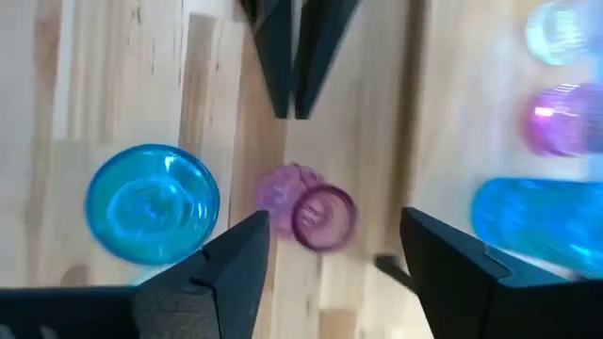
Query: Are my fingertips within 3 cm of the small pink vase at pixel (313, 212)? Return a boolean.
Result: false
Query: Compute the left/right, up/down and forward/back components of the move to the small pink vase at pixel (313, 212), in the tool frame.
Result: 0.7 cm left / 2.2 cm down / 4.7 cm forward
